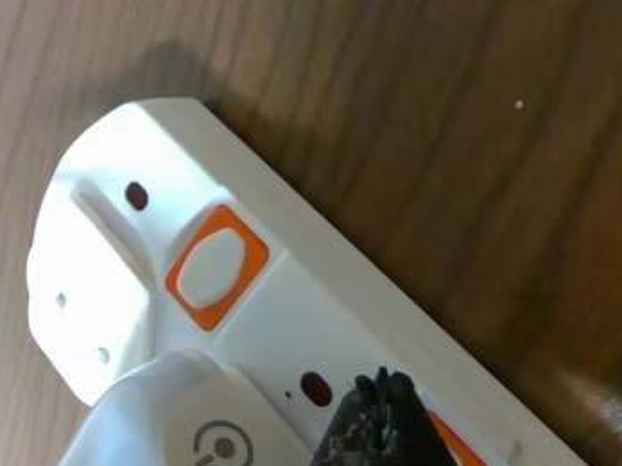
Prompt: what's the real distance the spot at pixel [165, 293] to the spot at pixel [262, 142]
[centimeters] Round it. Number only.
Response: 4

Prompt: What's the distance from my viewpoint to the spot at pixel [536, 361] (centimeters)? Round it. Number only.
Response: 10

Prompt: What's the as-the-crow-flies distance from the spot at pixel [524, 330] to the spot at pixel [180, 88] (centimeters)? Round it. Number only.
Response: 10

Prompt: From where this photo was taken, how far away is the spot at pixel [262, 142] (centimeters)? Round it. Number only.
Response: 13

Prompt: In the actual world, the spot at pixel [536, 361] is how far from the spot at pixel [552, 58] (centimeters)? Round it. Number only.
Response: 5

